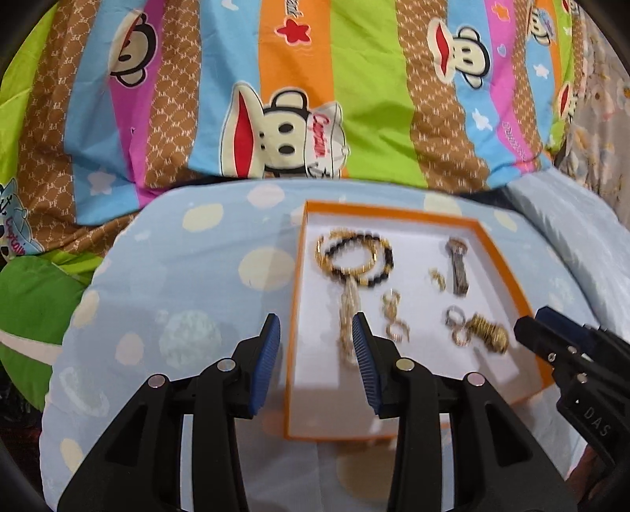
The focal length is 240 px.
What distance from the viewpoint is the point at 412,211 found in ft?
0.795

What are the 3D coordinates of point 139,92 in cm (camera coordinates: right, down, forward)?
(-35.8, -33.4, 31.0)

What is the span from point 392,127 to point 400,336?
1.227 ft

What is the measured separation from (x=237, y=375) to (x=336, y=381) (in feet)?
0.300

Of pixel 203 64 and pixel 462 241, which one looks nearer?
pixel 462 241

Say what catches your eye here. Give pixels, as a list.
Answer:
- pearl chain [347, 315]

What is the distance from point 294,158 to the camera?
354 mm

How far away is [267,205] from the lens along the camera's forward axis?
0.277m

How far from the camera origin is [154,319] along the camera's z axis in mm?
163

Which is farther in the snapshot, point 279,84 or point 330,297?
point 279,84

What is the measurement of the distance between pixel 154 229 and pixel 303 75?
335 mm

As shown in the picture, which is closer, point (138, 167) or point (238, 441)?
point (238, 441)

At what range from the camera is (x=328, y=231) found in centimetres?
24.4

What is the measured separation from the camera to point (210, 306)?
0.178m

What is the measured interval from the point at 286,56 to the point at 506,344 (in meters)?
0.491

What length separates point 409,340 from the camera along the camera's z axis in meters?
0.166

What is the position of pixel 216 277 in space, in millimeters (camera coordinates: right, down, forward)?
(-86, 19, 199)

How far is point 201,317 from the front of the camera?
17.1 centimetres
